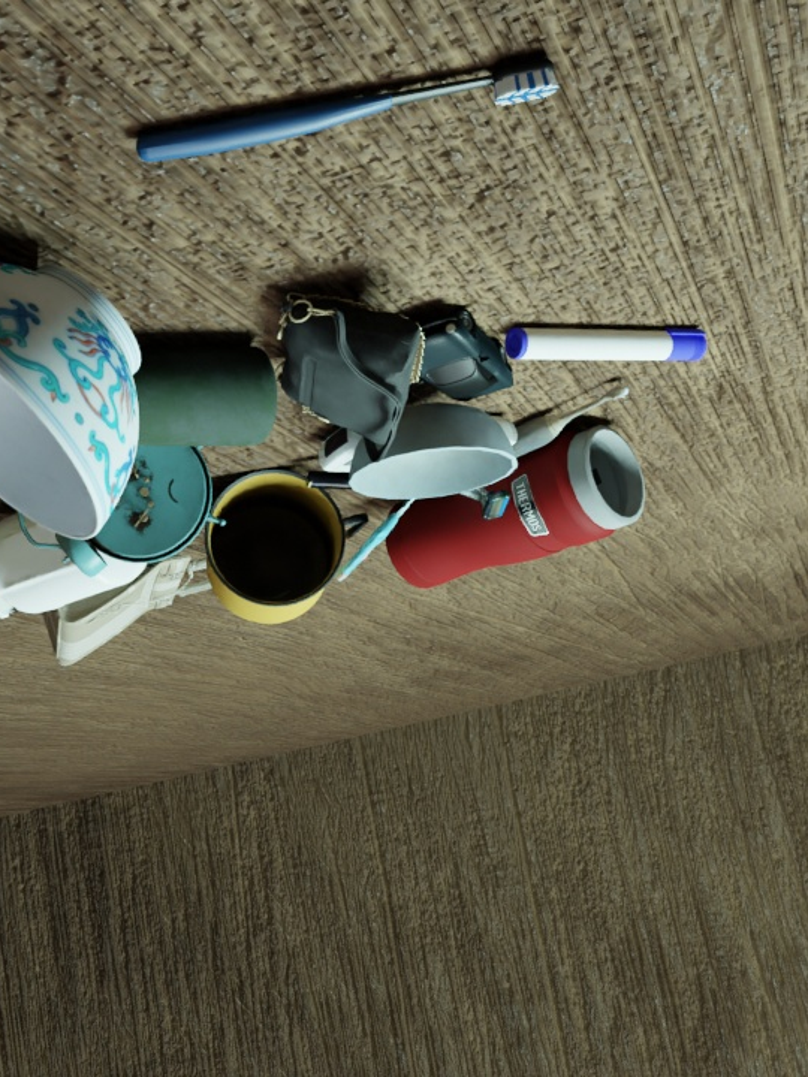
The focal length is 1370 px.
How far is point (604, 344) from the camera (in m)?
0.831
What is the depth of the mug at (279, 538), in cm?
102.7
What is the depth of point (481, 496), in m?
0.970
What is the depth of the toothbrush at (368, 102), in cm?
54.1
